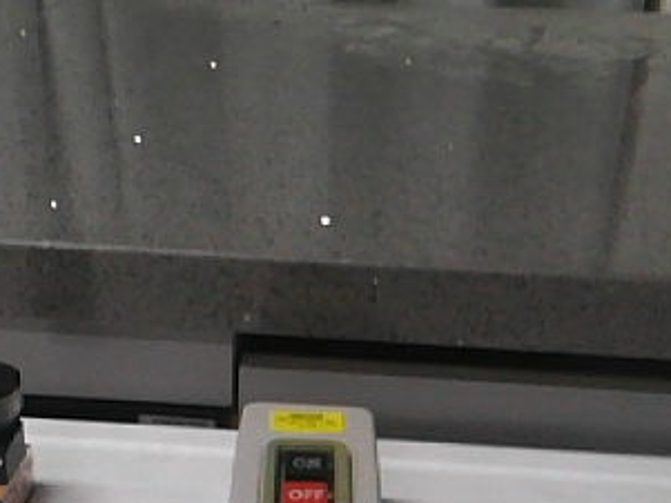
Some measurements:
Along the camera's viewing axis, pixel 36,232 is 500 millimetres out.
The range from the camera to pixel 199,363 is 529 millimetres.
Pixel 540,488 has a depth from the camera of 501 millimetres.
